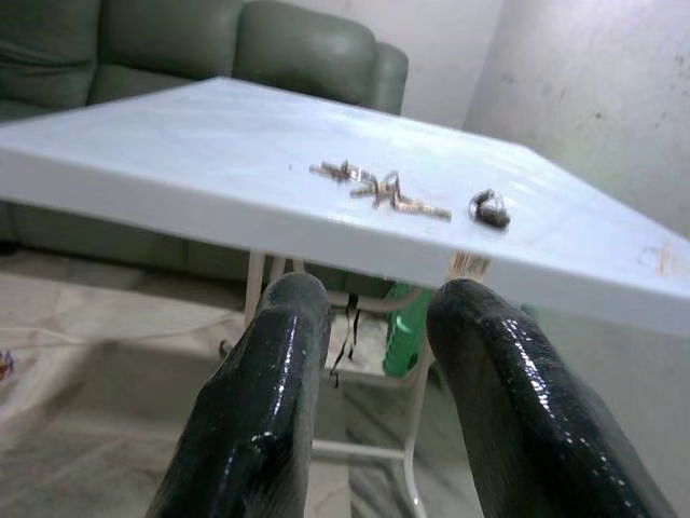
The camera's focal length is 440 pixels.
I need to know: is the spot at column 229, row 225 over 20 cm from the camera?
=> Yes.
